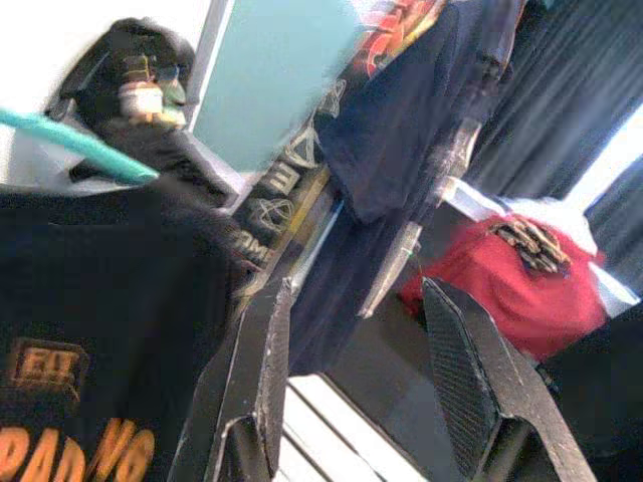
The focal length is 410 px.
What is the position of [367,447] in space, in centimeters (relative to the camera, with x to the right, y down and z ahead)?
(12.8, 56.4, 108.4)

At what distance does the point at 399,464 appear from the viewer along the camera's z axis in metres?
1.080

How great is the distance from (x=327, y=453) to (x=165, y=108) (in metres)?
1.006

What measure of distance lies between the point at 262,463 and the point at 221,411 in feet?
0.041

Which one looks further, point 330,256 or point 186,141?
point 186,141

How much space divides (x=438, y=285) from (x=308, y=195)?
0.381 m

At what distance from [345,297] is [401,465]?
74.0cm

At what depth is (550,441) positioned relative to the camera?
6.3cm

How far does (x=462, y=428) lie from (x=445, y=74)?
16.35 inches

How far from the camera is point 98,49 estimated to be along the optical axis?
1.098 m

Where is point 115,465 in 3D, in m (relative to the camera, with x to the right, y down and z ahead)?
(-0.125, 0.141, 0.250)

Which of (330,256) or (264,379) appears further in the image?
(330,256)

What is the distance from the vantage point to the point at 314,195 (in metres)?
0.474

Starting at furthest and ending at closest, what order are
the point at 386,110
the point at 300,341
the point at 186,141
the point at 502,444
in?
the point at 186,141 > the point at 300,341 > the point at 386,110 > the point at 502,444

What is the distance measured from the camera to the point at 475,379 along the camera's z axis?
2.99 inches

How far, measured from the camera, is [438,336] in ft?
0.326

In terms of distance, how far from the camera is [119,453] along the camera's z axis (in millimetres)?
251

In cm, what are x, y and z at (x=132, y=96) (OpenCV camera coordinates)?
(-48.7, -36.1, 106.7)

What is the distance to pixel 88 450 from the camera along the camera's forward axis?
0.808 ft

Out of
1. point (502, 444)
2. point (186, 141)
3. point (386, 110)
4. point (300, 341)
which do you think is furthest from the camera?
point (186, 141)

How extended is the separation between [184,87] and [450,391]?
4.052 feet

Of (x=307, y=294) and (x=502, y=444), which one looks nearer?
(x=502, y=444)

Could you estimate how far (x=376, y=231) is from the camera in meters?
0.525
